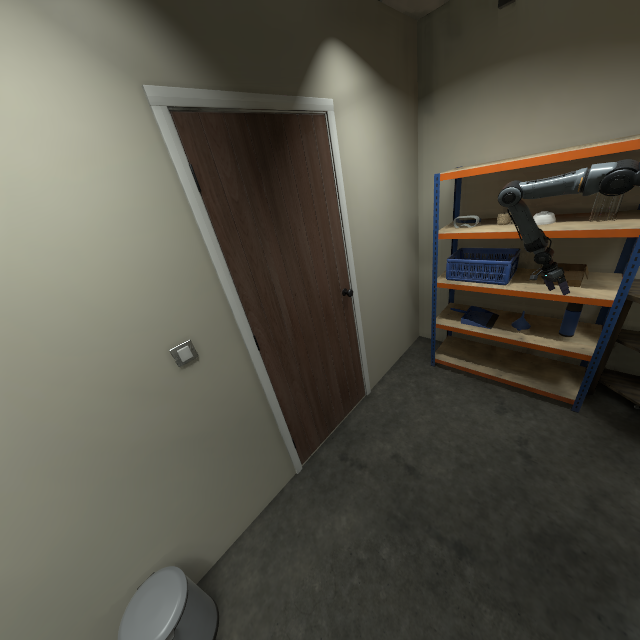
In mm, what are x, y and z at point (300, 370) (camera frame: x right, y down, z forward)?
(-120, 311, 1556)

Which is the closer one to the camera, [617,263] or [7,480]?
[7,480]

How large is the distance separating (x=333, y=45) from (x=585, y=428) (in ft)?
8.718

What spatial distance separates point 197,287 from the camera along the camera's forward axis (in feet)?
3.343

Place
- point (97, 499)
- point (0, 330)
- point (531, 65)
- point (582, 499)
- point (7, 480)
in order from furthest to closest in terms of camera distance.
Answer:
1. point (531, 65)
2. point (582, 499)
3. point (97, 499)
4. point (7, 480)
5. point (0, 330)

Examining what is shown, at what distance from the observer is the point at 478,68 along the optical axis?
5.196ft

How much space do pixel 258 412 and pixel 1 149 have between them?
127.9cm

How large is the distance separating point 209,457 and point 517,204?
191.7cm

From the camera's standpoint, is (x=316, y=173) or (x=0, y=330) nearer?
(x=0, y=330)

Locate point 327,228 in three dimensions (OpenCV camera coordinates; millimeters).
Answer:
(44, -535, 1475)

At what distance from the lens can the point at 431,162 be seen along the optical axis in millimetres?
1987

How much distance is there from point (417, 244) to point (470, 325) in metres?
0.863

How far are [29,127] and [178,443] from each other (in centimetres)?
112.9

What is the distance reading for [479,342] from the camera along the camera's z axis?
239.9 centimetres

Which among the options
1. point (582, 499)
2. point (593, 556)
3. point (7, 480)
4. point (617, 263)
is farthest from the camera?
point (617, 263)

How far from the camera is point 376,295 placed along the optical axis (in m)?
2.009

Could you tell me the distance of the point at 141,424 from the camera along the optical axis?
3.195 ft

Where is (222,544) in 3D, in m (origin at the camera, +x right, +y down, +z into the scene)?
(-0.537, 1.236, 1.389)

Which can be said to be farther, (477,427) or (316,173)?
(477,427)

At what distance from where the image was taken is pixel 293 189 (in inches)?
49.33

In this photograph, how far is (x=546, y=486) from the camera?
139.7 cm

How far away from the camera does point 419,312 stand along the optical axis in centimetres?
269.3

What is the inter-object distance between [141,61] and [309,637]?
2.237 m
